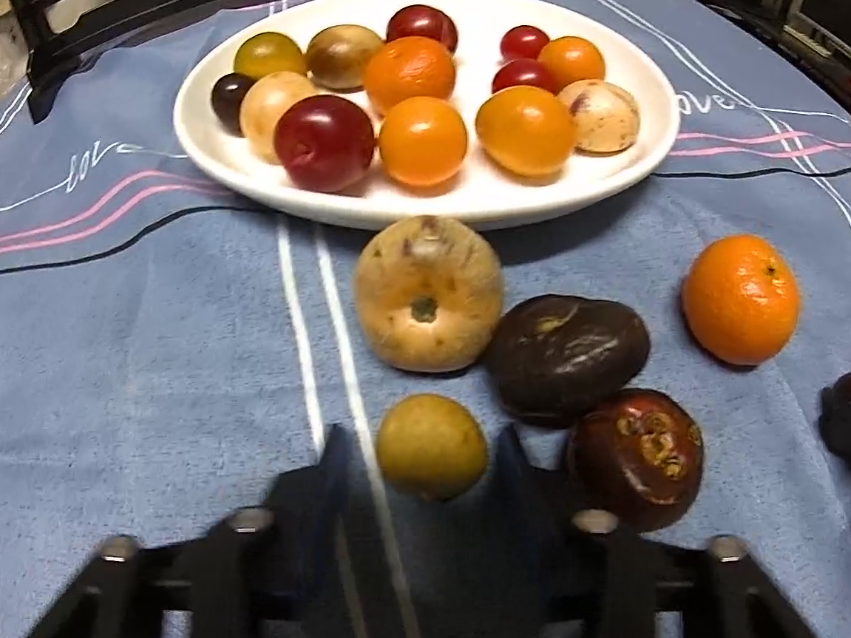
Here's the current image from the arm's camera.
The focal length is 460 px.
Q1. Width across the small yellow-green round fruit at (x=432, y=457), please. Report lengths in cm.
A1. 2.8

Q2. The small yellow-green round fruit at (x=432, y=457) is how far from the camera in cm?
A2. 10.6

